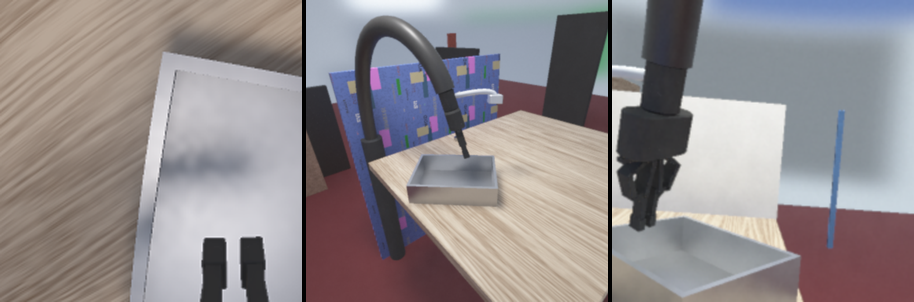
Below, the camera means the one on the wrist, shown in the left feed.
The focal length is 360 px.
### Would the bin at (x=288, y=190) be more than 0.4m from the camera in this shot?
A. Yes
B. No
B. No

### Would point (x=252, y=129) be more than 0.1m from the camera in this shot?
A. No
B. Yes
B. Yes

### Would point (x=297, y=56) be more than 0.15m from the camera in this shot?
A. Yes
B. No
A. Yes

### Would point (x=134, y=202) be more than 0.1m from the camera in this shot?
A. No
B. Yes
B. Yes

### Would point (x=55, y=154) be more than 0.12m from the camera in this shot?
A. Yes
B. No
A. Yes

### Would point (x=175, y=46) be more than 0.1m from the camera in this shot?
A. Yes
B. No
A. Yes

